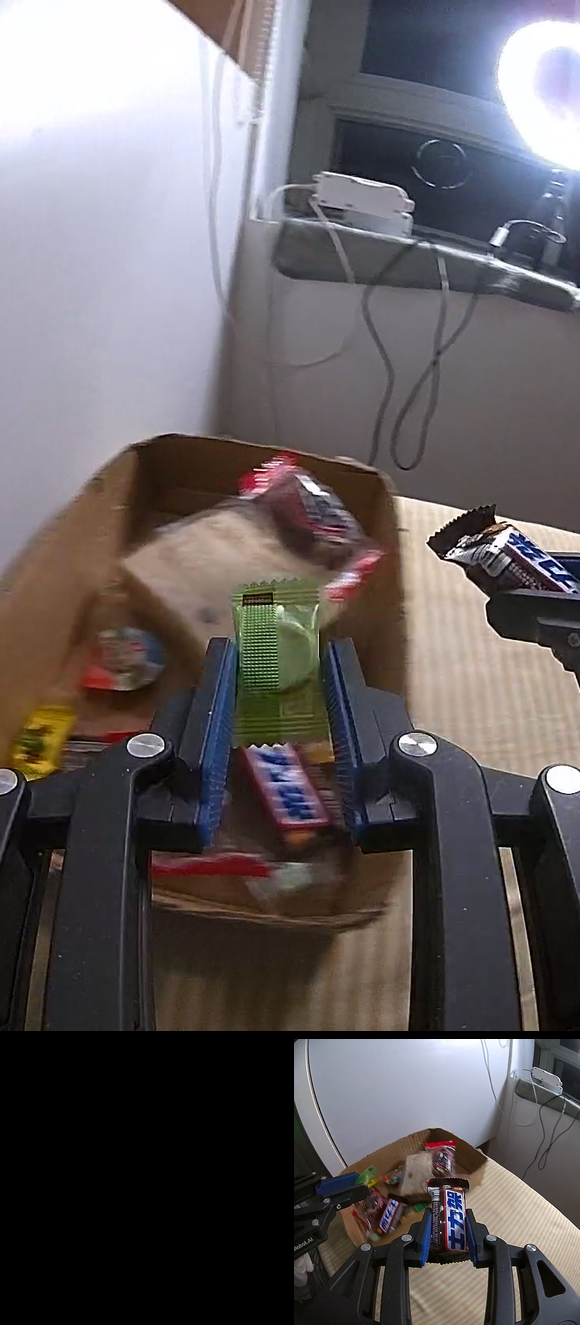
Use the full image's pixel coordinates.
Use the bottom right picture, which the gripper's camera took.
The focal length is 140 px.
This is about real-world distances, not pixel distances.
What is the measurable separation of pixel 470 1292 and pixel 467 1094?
477mm

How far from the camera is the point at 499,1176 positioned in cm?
27.8

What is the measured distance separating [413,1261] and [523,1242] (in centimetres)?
20.6

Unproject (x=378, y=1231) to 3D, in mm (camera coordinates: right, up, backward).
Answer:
(-92, -77, -188)

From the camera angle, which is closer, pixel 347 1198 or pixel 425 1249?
pixel 425 1249

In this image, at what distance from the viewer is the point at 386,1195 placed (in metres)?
0.257

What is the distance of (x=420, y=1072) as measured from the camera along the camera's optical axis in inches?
8.91

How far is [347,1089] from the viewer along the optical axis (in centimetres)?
16.2

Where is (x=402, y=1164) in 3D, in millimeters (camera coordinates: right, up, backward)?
(-83, 42, -314)

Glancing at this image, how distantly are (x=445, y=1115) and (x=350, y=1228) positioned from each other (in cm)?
35.8

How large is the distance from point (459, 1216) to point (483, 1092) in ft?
1.496

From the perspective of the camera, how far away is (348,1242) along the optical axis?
0.639ft

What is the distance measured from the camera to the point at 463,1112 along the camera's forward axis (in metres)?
0.390

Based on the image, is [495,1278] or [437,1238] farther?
[437,1238]

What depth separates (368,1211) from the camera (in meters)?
0.202

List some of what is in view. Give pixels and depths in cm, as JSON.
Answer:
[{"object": "cardboard box", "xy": [362, 1166], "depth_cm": 25.4}, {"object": "chocolate bar", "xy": [449, 1215], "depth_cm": 10.7}]

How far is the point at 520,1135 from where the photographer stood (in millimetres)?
491

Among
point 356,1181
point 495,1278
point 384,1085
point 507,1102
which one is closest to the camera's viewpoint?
point 495,1278
